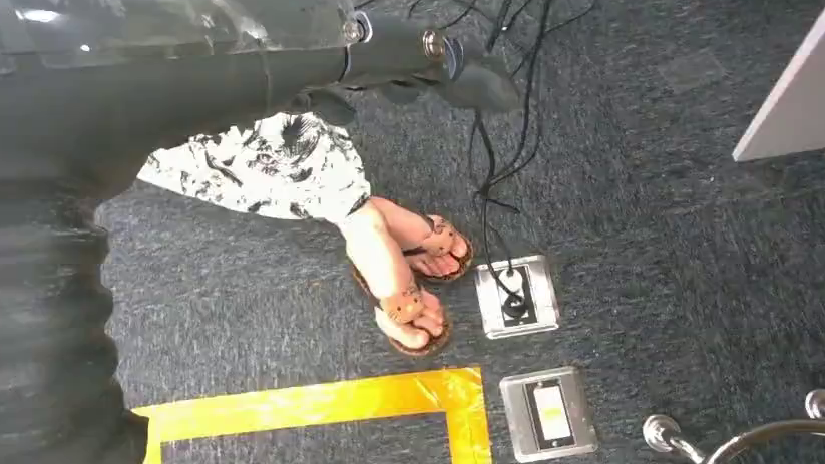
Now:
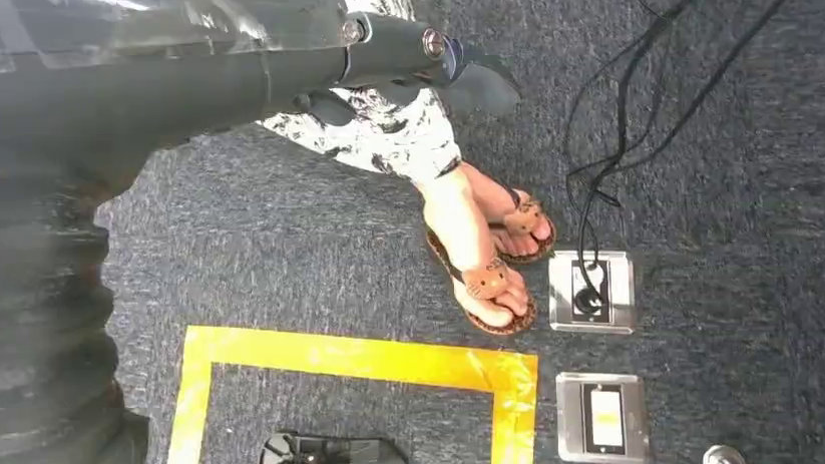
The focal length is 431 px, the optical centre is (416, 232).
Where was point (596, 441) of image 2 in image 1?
[547, 437]
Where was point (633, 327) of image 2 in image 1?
[558, 321]
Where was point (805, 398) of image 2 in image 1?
[713, 354]
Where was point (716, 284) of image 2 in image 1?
[621, 268]
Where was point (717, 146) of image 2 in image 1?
[597, 150]
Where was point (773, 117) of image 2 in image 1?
[635, 119]
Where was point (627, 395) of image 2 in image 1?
[566, 386]
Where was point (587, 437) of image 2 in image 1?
[538, 435]
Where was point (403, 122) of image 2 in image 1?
[308, 171]
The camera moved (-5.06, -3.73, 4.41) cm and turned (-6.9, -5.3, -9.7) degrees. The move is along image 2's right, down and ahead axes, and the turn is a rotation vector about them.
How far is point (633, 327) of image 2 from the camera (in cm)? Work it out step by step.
Match in image 1: (558, 321)
Lens distortion: small
Corrected for the turn = (558, 321) rotated by (6.9, 5.3, 9.7) degrees = (587, 296)
Shift in x = 587 - 633 = -46 px
Pixels from centre = 587 - 416 = 171 px
Depth = (focal length * move right - pixels from centre * move ahead) / shift = (431 * (-5.06) - 171 * 4.41) / (-46) = (-2180.86 - 754.11) / (-46) = -2934.97 / (-46) = 63.8 cm
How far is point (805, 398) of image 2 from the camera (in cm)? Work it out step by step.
Match in image 1: (713, 354)
Lens distortion: small
Corrected for the turn = (713, 354) rotated by (6.9, 5.3, 9.7) degrees = (742, 359)
Shift in x = 742 - 805 = -63 px
Pixels from centre = 742 - 416 = 326 px
Depth = (focal length * move right - pixels from centre * move ahead) / shift = (431 * (-5.06) - 326 * 4.41) / (-63) = (-2180.86 - 1437.66) / (-63) = -3618.52 / (-63) = 57.4 cm
